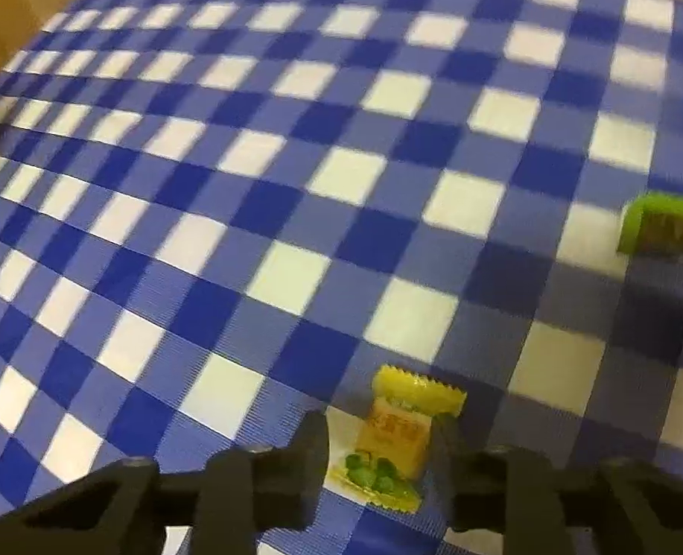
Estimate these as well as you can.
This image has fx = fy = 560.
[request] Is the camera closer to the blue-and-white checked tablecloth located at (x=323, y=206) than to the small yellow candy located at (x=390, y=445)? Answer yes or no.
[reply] no
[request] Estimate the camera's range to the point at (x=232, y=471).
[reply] ~9.2 cm
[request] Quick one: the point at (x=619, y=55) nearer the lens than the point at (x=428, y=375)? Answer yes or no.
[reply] no
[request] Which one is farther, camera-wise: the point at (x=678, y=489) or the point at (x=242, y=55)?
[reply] the point at (x=242, y=55)
